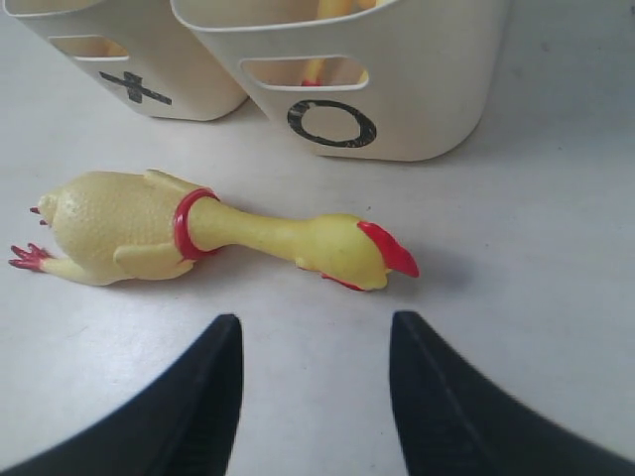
<question>What forward distance along the gripper's axis separates the fingertips from the yellow rubber chicken at pixel column 122, row 227?</question>
<answer>Approximately 0.221 m.</answer>
<question>Which way, and how far, should the hand shift sideways to be centered on the yellow rubber chicken at pixel column 122, row 227?</question>
<answer>0.133 m left.</answer>
